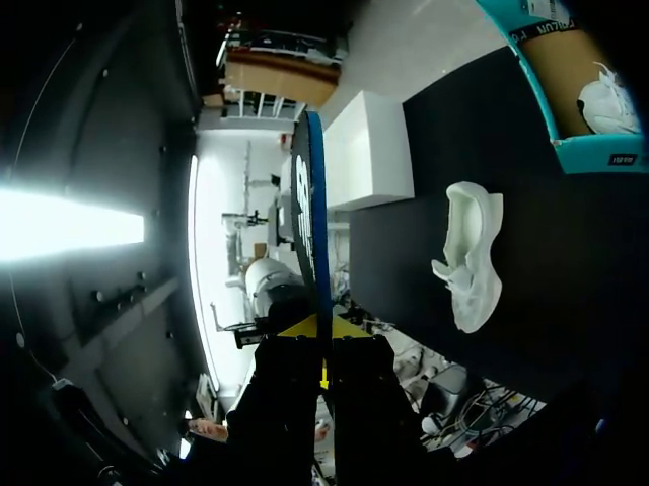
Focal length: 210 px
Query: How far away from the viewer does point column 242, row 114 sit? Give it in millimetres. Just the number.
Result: 4101
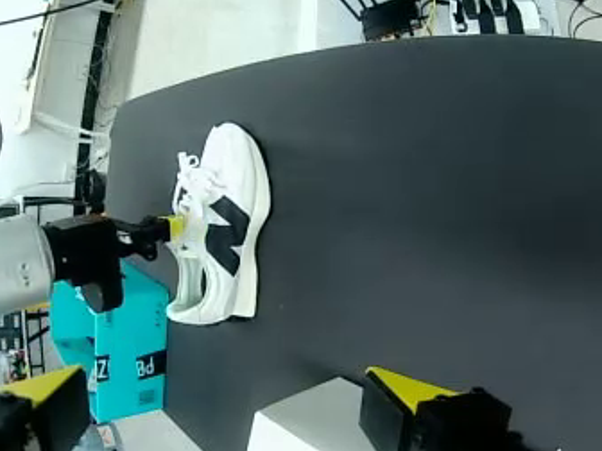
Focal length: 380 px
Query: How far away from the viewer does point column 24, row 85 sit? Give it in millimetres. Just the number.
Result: 2432
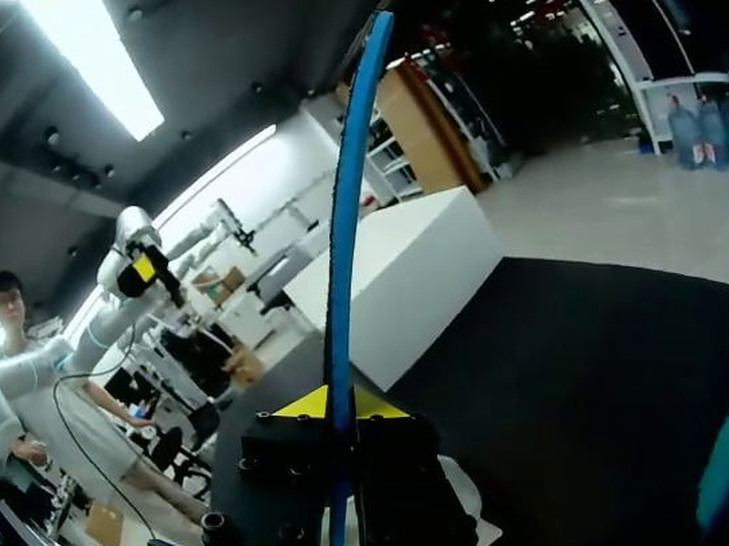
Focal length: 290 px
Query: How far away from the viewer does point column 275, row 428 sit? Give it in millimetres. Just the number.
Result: 77
